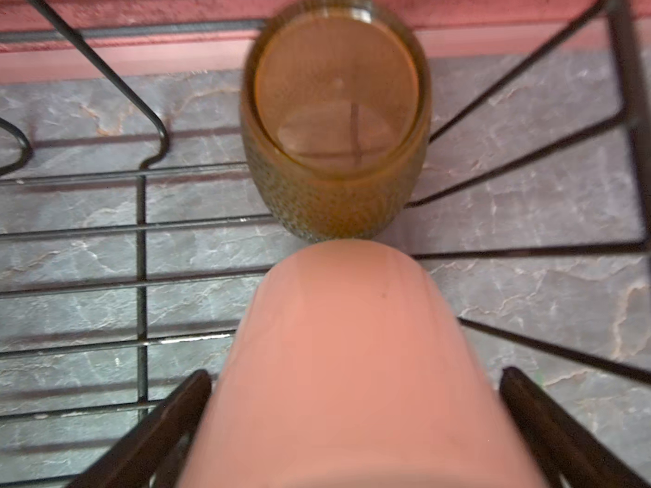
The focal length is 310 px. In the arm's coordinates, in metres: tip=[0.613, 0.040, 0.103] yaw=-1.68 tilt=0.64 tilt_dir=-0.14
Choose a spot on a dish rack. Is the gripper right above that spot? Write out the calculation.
Dish rack: at (610, 7)
Where the gripper would land: (344, 335)
Offset right in the image: about 0.060 m
Offset up in the image: about 0.087 m
Image right, in the arm's axes = (cos(yaw), sin(yaw)) = (cos(-1.68), sin(-1.68)) = (-0.109, -0.994)
Image up, in the arm's axes = (-sin(yaw), cos(yaw)) = (0.994, -0.109)
Move = offset right * image right + offset up * image up = 0.060 * (-0.109, -0.994) + 0.087 * (0.994, -0.109) = (0.080, -0.069) m
Goal = tip + move = (0.613, 0.040) + (0.080, -0.069) = (0.693, -0.029) m
Length of the move = sqrt(0.080^2 + (-0.069)^2) = 0.106 m
Lined up (within 0.02 m)? 0.106 >= 0.02, so no
